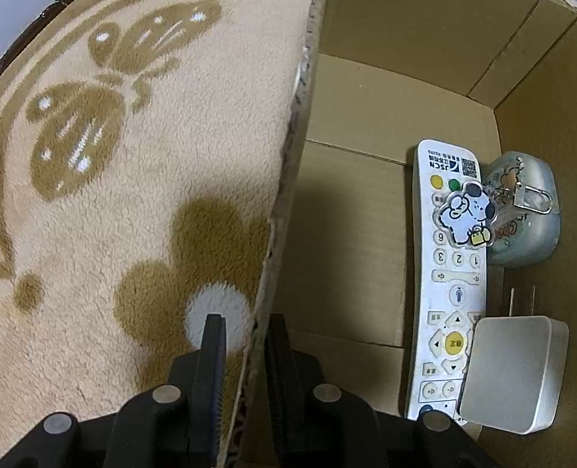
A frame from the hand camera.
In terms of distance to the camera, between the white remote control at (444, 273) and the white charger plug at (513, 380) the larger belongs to the white remote control.
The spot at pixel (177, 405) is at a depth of 7.0 centimeters.
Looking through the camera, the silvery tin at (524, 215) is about 13.9 centimeters away.
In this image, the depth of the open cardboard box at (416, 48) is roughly 18.0 centimeters.
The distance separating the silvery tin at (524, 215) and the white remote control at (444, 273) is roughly 4.9 centimeters.
